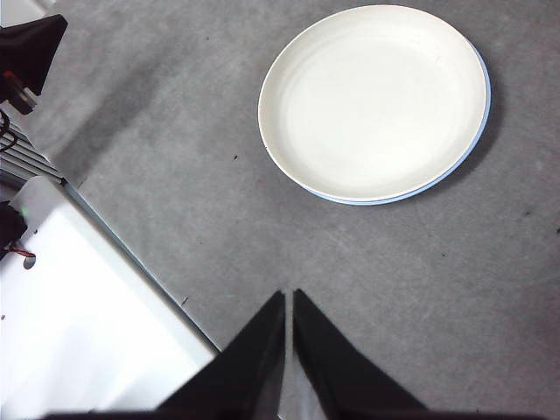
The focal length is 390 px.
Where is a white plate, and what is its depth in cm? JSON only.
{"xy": [373, 100], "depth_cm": 38.6}
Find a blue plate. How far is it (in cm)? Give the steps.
Position in the image: (483, 106)
Opposite edges: (296, 182), (452, 26)
Apparent size = √((452 − 296)² + (182 − 26)²) = 221 px
Real size ≈ 19.7 cm
Depth = focal length × real size / apparent size = 390 × 19.7 / 221 = 34.8 cm
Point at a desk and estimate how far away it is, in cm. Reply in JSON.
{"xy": [437, 288], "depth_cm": 31.6}
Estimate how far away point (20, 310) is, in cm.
45.0
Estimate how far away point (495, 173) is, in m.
0.33
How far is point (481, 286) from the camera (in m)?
0.31
